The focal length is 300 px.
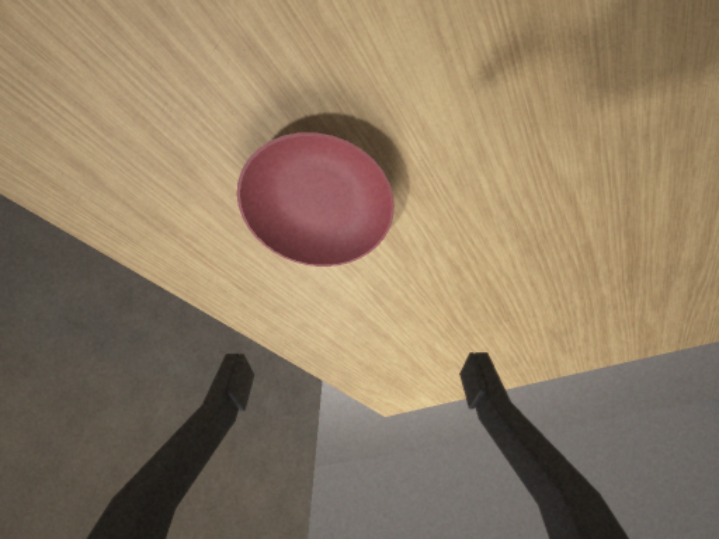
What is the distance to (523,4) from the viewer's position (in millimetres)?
204

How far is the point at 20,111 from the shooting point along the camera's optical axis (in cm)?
25.2

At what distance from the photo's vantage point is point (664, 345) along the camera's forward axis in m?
0.521

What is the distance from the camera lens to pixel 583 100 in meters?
0.245

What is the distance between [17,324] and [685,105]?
2.765 ft

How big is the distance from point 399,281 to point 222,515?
590 millimetres

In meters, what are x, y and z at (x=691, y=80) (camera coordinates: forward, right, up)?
(0.235, 0.264, 0.150)

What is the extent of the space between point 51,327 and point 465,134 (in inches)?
26.12

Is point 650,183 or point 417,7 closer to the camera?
point 417,7

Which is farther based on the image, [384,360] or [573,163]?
[384,360]

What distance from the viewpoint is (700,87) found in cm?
23.9

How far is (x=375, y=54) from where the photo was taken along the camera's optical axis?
0.733 feet

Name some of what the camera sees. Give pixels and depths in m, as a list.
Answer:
- bowl (315, 200): 0.308 m

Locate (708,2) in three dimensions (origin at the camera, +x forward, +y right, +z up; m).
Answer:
(0.203, 0.238, 0.183)

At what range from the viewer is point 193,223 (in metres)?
0.335

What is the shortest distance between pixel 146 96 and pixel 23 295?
45.4 centimetres

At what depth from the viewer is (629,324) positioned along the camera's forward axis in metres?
0.475

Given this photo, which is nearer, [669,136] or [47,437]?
[669,136]
